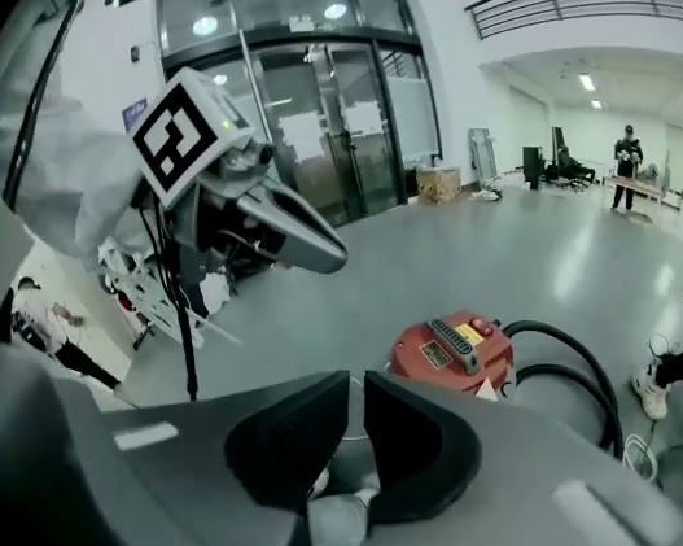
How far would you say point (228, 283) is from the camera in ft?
5.92

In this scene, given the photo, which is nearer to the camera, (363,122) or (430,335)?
(430,335)

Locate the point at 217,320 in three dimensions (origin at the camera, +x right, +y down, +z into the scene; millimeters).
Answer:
(-1044, 396, 1481)

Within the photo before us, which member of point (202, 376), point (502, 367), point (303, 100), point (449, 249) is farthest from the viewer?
point (303, 100)

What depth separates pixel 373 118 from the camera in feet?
7.46

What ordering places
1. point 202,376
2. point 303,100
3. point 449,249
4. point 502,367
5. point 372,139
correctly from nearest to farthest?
point 502,367, point 202,376, point 449,249, point 303,100, point 372,139

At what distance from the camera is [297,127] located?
2.04 meters

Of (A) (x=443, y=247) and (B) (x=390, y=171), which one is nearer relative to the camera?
(A) (x=443, y=247)

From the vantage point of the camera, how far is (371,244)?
1.97 m

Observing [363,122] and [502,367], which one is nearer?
[502,367]

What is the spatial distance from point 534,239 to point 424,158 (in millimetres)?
2233

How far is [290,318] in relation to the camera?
1293 mm

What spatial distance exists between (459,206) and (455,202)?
0.704 feet

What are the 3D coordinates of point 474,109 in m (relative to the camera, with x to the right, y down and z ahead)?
(2.292, -2.924, 2.383)

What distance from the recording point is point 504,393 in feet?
0.95

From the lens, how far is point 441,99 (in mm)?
2257

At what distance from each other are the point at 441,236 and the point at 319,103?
2181 millimetres

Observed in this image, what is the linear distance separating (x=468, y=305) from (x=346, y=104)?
2722mm

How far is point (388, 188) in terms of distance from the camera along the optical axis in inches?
109.70

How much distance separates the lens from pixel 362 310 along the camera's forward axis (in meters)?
1.18

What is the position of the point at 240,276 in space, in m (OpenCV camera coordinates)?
(-1.129, 0.042, 2.075)

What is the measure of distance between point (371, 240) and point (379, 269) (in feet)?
2.00

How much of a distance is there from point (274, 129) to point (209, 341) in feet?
7.53
